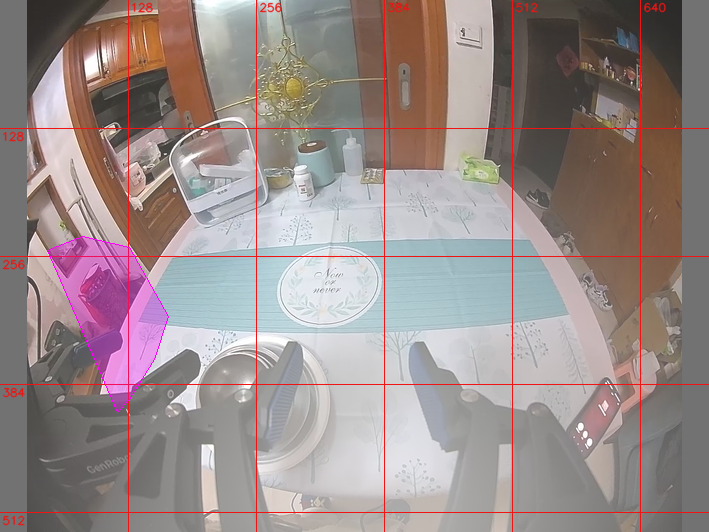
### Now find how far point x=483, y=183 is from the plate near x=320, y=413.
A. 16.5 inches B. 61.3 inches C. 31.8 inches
C

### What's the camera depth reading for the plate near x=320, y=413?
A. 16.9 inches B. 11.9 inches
B

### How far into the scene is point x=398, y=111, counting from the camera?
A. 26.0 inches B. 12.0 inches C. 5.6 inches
A

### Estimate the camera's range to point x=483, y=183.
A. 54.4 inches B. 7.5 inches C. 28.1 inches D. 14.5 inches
C

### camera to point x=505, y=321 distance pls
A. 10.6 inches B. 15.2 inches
B

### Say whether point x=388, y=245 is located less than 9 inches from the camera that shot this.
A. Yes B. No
B

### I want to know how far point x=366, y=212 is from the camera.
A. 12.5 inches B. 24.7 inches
B

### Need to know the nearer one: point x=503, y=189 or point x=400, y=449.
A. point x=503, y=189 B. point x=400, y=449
B

